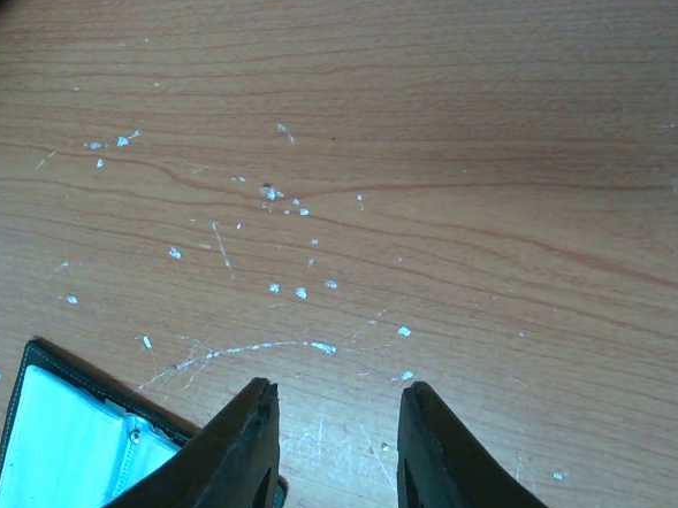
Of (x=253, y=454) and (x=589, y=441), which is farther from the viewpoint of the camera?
(x=589, y=441)

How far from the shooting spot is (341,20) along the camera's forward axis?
17.4 cm

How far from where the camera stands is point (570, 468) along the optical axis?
164 millimetres

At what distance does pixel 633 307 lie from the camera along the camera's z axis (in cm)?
15.3

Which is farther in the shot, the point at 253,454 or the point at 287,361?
the point at 287,361

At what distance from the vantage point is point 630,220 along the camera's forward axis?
151 mm

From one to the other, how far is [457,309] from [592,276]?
4.8cm

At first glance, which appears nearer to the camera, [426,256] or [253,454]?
[253,454]

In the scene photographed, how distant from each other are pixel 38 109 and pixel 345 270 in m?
0.178

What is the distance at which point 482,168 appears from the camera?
0.537ft

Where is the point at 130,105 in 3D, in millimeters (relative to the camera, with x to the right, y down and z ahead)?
(-97, -69, 206)

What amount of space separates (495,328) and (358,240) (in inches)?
2.41

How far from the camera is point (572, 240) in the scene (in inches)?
6.18

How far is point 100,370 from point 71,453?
4.1 centimetres

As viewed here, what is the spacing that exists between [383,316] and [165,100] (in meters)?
0.136

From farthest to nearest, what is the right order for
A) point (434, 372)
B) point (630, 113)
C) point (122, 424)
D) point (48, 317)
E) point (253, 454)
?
point (48, 317) → point (122, 424) → point (434, 372) → point (630, 113) → point (253, 454)

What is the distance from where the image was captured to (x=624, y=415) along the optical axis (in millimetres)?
157

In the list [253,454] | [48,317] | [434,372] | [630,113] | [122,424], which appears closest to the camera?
[253,454]

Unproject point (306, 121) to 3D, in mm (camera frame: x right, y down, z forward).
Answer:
(-13, -54, 182)

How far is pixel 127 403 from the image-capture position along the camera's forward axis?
216mm

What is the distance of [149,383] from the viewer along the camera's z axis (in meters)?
0.217

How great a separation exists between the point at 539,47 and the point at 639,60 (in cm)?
3.2

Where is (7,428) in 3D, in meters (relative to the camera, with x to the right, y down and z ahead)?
(-0.178, 0.093, 0.240)
